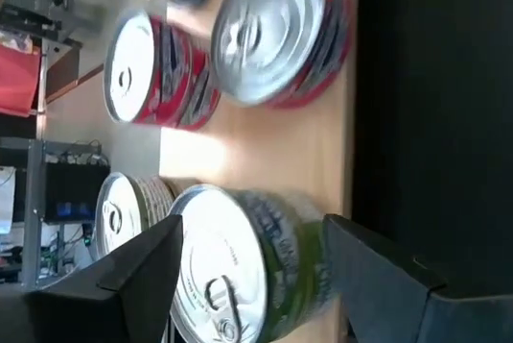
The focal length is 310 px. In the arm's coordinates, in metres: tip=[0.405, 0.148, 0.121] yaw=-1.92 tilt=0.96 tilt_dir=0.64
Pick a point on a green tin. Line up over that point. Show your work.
Green tin: at (245, 264)
Going straight down, the gripper lands at: (399, 222)
Gap right in the image ≈ -0.021 m
Gap up in the image ≈ -0.015 m
Image right, in the arm's axes = (cos(yaw), sin(yaw)) = (cos(-1.92), sin(-1.92)) = (-0.342, -0.940)
Image up, in the arm's axes = (-sin(yaw), cos(yaw)) = (0.940, -0.342)
Move = gap right × image right + gap up × image up = -0.021 × (-0.342, -0.940) + (-0.015) × (0.940, -0.342) = (-0.007, 0.025) m
Goal = tip + move = (0.405, 0.148) + (-0.007, 0.025) = (0.398, 0.173) m
Distance to move = √((-0.007)² + 0.025²) = 0.026 m
Already lined up (within 0.02 m)? 0.026 ≥ 0.02, so no
